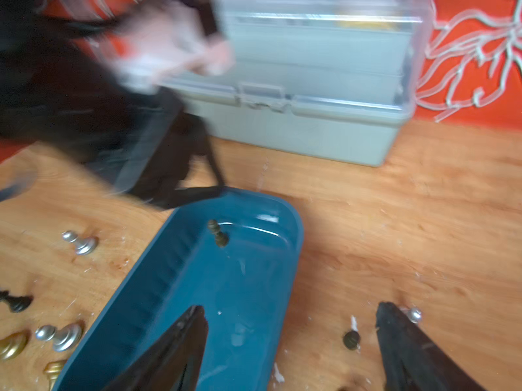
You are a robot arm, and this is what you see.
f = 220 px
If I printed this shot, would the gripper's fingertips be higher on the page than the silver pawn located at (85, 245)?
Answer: no
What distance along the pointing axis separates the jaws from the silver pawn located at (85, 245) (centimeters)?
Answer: 18.7 centimeters
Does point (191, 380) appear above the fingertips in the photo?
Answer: no
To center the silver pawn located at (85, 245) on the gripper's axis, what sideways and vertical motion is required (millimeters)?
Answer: left by 301 millimeters, then down by 121 millimeters
